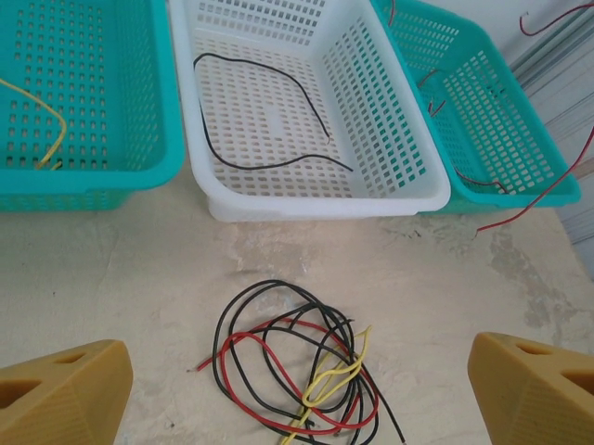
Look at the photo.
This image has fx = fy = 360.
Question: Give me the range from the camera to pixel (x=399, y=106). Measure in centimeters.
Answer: 42.3 cm

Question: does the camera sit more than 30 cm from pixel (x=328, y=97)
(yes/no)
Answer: Yes

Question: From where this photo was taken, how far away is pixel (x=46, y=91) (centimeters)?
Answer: 34.3 cm

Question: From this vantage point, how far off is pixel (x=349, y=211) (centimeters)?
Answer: 30.5 cm

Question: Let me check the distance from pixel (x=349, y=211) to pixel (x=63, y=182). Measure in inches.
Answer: 8.1 in

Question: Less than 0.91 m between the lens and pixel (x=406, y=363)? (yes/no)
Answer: Yes

